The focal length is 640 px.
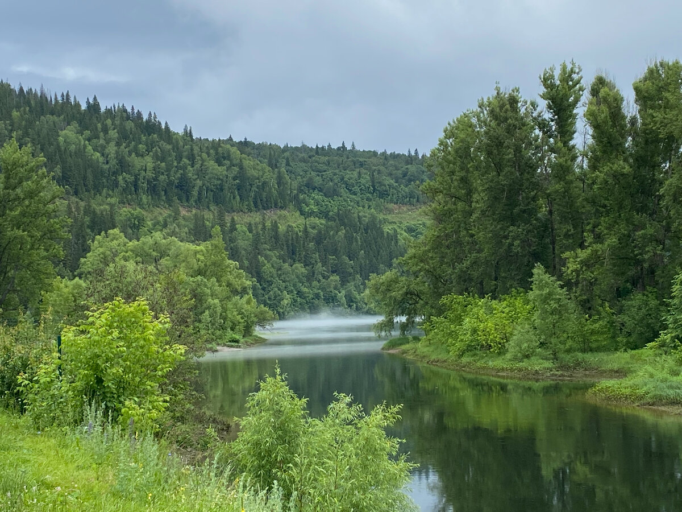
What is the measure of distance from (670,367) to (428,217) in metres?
37.2

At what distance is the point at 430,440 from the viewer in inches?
941

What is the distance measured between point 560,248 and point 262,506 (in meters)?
42.8

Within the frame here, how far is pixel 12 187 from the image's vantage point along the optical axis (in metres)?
47.9

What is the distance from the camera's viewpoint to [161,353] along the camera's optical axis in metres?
14.8

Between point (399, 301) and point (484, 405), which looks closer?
point (484, 405)

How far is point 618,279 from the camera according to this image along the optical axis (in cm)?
4012

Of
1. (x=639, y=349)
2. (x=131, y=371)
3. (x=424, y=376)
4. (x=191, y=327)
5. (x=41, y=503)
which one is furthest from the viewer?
(x=424, y=376)

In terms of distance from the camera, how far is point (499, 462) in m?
20.2

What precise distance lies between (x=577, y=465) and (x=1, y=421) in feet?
52.0

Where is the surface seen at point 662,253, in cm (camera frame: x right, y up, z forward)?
(1897, 15, 3750)

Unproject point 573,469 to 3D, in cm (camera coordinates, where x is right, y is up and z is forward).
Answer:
(695, -637, 1906)

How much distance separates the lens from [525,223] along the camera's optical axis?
49.7m

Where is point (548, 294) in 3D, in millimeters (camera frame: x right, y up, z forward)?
(13201, -2445, 40562)

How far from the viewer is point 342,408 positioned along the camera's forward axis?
44.3 ft

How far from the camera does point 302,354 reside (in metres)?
64.8

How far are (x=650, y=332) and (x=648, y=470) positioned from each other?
71.9 feet

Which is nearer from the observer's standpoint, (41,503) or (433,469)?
(41,503)

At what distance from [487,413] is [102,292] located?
56.4 ft

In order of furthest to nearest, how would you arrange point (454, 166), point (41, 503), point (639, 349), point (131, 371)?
point (454, 166) → point (639, 349) → point (131, 371) → point (41, 503)

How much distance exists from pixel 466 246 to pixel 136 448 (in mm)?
49968

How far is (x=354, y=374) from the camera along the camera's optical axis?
4575cm

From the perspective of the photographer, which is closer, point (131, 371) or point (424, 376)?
point (131, 371)
